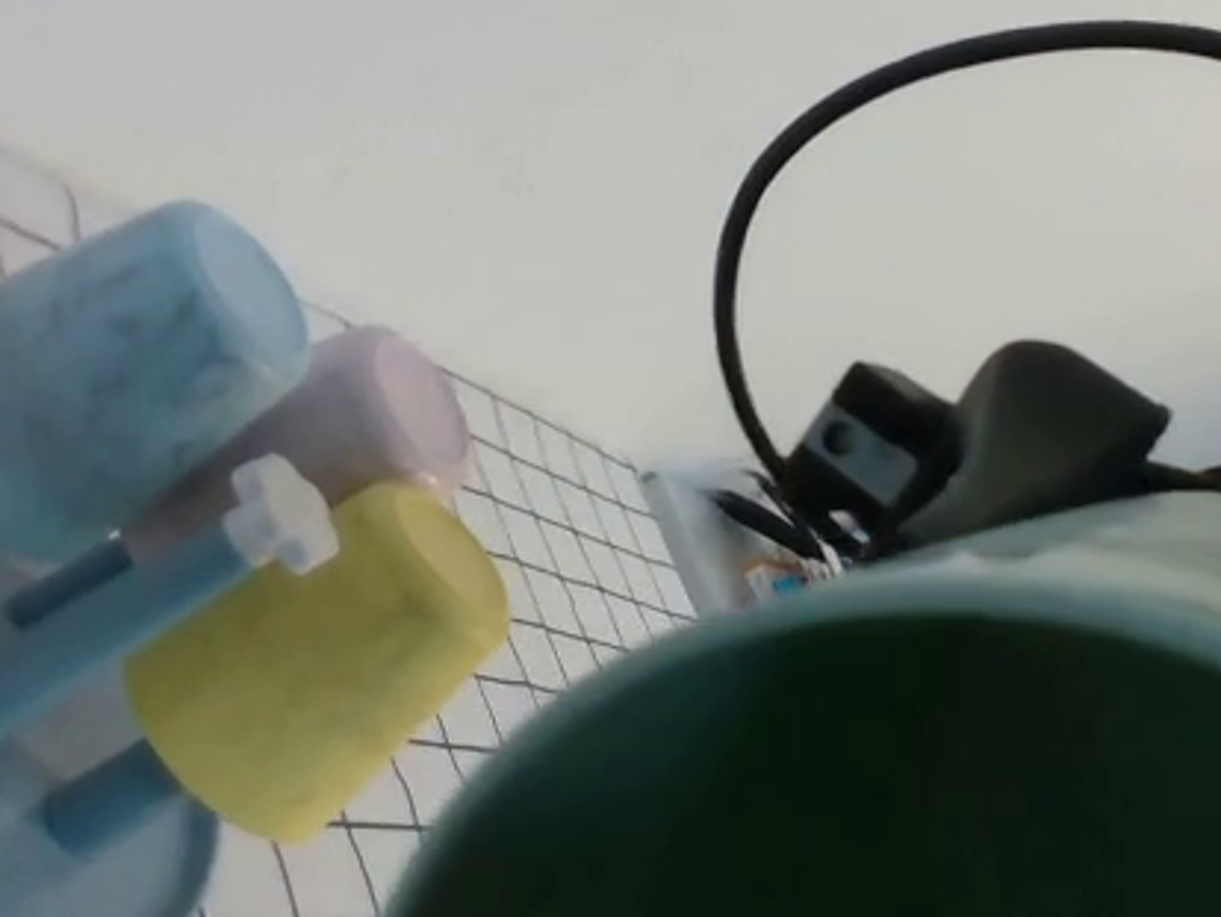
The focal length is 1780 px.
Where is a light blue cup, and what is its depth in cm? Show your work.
Location: (98, 372)
Edge pixels: (41, 263), (170, 484)
Size in pixels = sqrt((170 - 41)**2 + (484 - 263)**2) = 256 px
True size ~ 6.6 cm
Distance = focal length * true size / size in pixels = 1780 * 6.6 / 256 = 45.9 cm
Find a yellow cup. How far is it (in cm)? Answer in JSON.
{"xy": [275, 703], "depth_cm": 48.1}
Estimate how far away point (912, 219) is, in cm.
101.7
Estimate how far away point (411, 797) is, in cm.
71.7
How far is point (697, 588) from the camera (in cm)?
111.4
